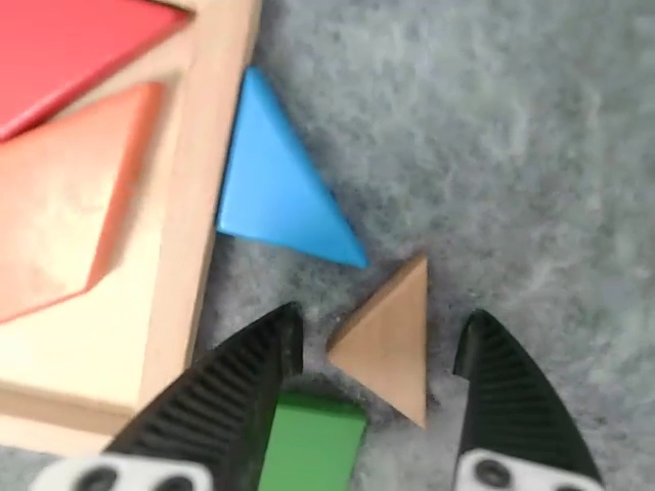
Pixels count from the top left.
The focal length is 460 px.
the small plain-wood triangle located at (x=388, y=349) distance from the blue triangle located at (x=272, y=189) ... 2 in.
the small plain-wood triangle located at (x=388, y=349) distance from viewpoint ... 4 in.
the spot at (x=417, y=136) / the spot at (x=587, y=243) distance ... 2 in.
